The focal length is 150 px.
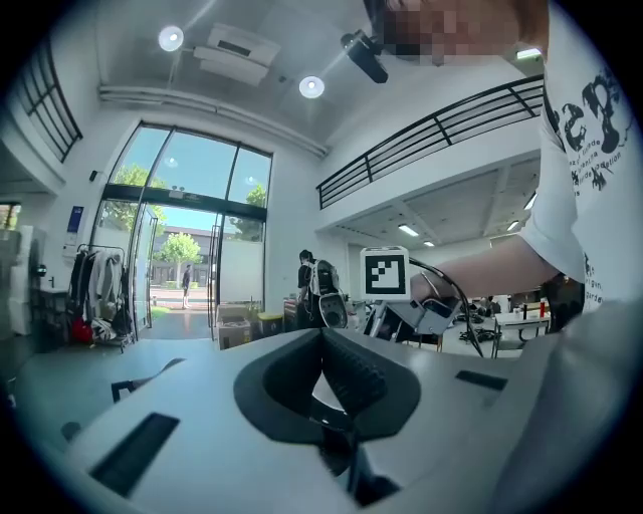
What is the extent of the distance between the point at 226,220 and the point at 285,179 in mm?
2091

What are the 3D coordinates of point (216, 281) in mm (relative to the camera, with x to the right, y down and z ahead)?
(-2247, 563, 2858)

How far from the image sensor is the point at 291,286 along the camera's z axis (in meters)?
3.847

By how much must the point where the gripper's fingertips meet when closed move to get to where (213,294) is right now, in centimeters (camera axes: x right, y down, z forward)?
(-233.3, 79.5, 271.2)

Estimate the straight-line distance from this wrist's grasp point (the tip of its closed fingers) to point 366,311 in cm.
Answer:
492.8

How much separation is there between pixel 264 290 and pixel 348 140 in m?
5.017

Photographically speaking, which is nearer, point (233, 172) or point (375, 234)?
point (233, 172)

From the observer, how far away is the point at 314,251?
14.510ft

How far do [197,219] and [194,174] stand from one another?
3.923 feet

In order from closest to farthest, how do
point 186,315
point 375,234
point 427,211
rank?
1. point 186,315
2. point 427,211
3. point 375,234

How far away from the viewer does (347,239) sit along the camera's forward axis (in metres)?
5.347

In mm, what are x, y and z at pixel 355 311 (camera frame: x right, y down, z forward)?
(967, 1624, 4161)

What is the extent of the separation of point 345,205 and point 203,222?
3482mm

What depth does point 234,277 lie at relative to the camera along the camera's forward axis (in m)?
3.156

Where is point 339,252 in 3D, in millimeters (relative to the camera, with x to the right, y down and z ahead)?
(586, -97, 5018)

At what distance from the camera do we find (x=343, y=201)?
150.00 inches

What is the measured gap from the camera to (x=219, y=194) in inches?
126.09

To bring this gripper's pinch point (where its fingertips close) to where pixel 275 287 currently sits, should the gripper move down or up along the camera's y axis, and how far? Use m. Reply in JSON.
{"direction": "down", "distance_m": 0.739}

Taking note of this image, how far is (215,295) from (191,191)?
2512 mm

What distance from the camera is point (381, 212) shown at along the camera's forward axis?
3.853 metres

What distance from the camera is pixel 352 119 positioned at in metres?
3.818

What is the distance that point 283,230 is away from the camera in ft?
12.890

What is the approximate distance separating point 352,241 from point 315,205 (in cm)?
188.1

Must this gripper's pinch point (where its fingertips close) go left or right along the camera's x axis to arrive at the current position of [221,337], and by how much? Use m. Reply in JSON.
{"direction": "left", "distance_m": 1.557}

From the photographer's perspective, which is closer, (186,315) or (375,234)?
(186,315)

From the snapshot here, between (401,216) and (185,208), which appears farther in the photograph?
(401,216)

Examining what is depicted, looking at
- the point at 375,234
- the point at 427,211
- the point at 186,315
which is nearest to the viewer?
the point at 186,315
